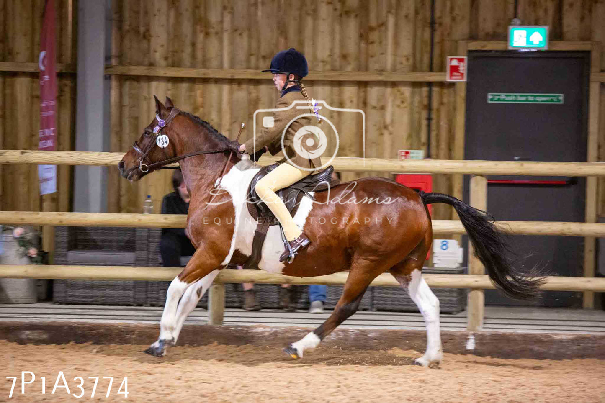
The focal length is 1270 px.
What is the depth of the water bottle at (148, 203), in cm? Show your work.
Edges: (148, 194), (148, 213)
Physical size ≈ 21.3 cm
Apparent size = 213 - 194 = 19 px
Depth = focal length × physical size / apparent size = 1270 × 21.3 / 19 = 1423.7 cm
